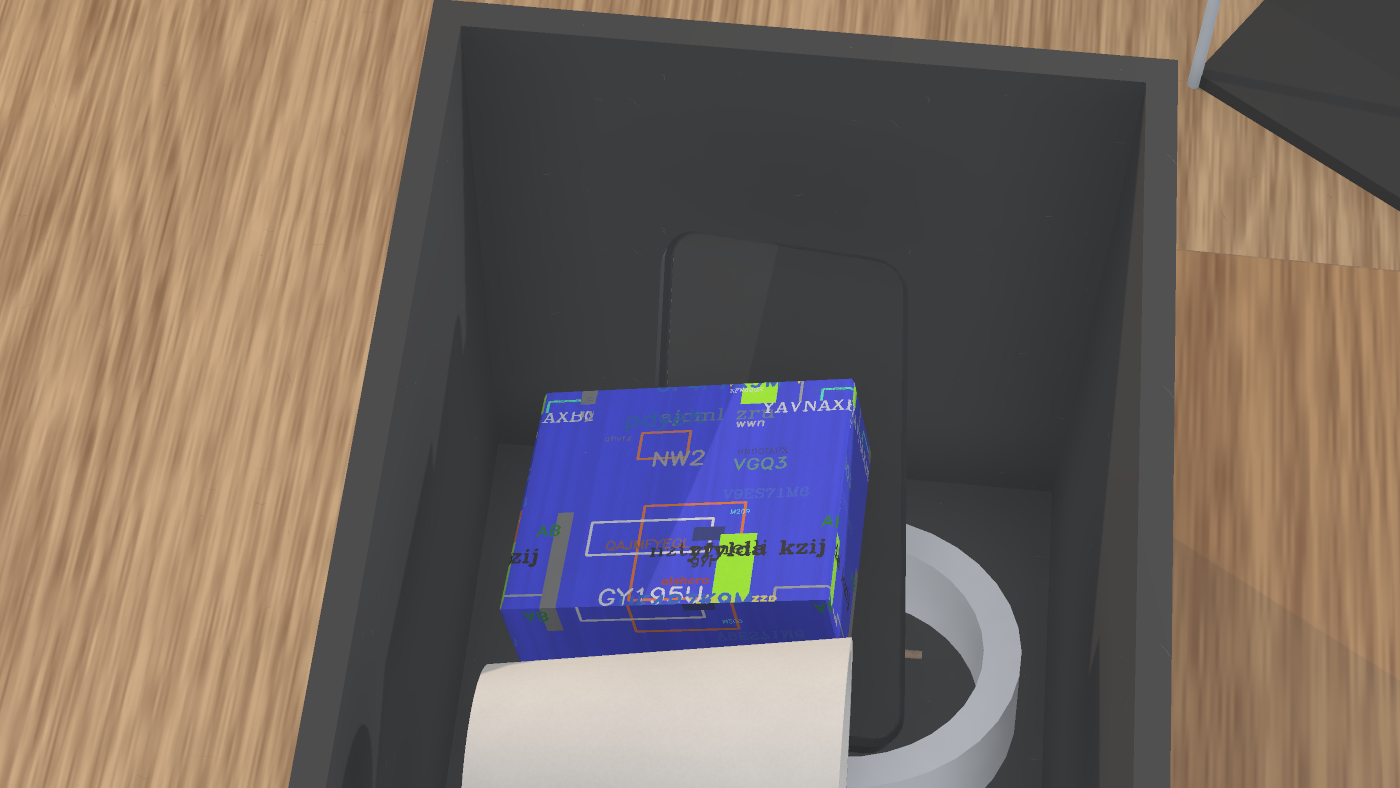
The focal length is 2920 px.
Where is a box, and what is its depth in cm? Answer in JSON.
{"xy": [689, 519], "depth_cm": 74.5}
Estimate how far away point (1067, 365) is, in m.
0.894
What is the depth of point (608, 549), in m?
0.743
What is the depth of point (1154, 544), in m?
0.700
